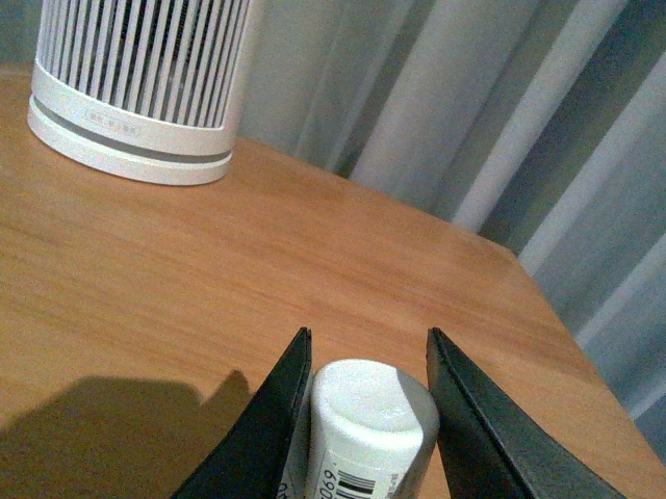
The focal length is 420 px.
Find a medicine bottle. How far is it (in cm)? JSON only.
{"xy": [369, 417], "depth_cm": 7.9}
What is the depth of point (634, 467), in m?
0.218
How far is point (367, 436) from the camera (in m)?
0.076
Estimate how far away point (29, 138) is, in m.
0.251
